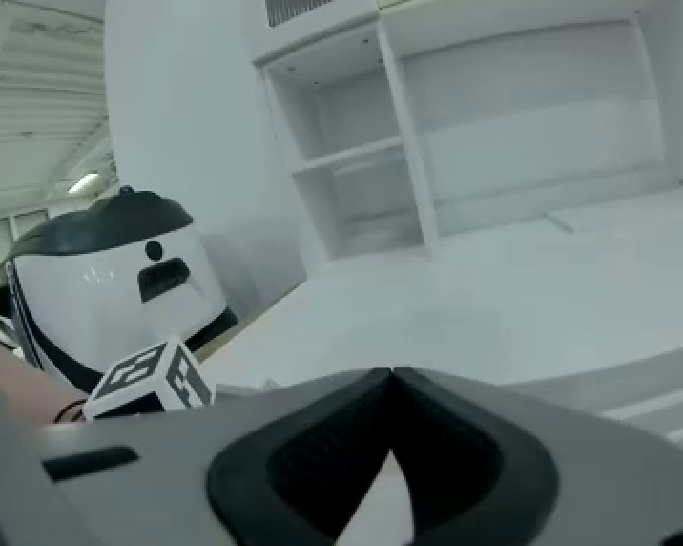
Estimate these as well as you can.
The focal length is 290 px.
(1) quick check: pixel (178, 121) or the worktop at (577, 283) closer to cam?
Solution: The worktop at (577, 283).
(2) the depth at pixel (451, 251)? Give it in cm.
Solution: Maybe 56.7 cm.
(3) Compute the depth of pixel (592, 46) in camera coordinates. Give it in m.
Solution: Estimated at 0.414 m.
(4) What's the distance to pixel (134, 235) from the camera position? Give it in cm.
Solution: 64.7 cm from the camera.
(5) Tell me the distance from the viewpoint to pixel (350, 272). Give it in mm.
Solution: Roughly 623 mm from the viewpoint.
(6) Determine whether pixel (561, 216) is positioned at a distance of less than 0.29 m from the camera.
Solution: No
